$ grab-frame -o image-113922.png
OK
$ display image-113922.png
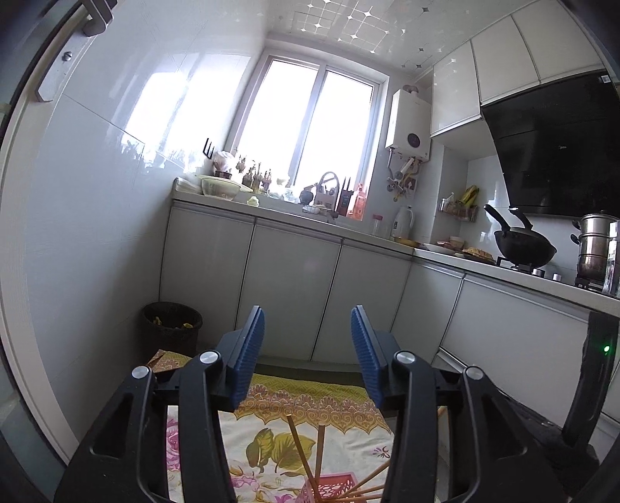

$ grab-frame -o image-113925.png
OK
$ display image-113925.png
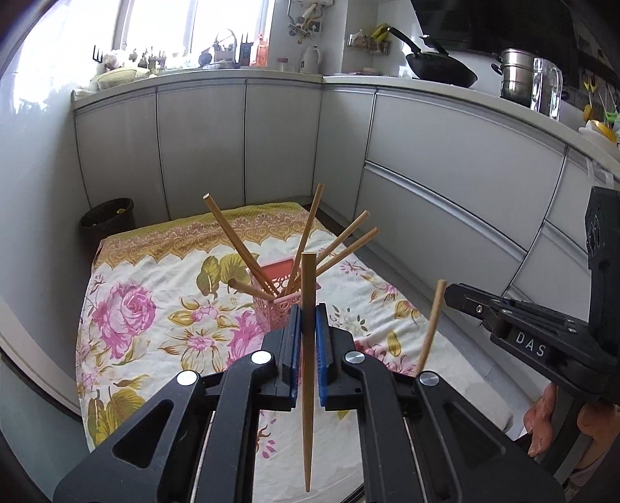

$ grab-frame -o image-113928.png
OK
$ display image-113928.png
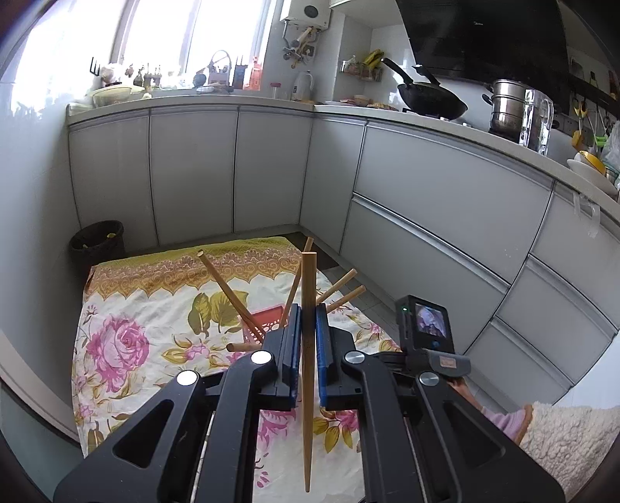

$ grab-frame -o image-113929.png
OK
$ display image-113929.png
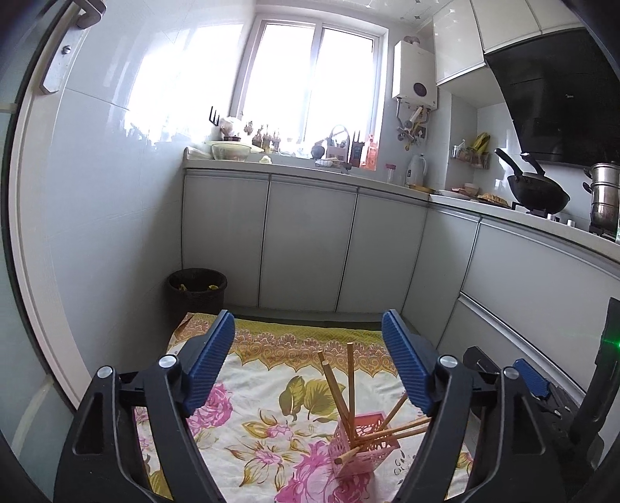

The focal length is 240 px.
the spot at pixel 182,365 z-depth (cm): 7
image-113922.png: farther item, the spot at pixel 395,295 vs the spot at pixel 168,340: spot at pixel 395,295
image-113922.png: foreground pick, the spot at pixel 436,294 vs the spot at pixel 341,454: spot at pixel 341,454
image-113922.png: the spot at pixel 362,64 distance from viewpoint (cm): 150
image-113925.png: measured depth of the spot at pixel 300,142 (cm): 116
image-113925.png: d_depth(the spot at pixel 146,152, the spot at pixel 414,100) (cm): 14
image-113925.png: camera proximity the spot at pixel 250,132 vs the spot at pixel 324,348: spot at pixel 324,348
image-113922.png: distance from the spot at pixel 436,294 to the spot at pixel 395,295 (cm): 27
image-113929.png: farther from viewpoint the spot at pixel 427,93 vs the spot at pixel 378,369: spot at pixel 427,93
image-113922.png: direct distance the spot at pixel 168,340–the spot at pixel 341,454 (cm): 67
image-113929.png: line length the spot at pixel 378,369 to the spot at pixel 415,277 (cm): 80
